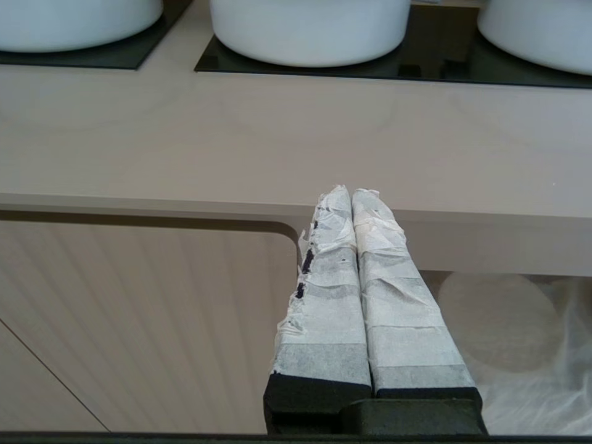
Work out how far the cabinet door @ (106, 320) is from the camera's viewpoint. Give it in cm. It's 52.1 cm away.
Work out how far pixel (581, 389) is from the camera's viewpoint. Give it in cm. It's 68.2 cm away.
Work out how far pixel (522, 339) is from the camera's viewpoint. Give it in cm. It's 73.2 cm away.
Work out how far pixel (532, 407) is from the camera's viewpoint. Give it in cm. It's 69.5 cm away.
Work out how far pixel (267, 144) is from the camera's viewpoint. Give it in cm. It's 44.8 cm away.
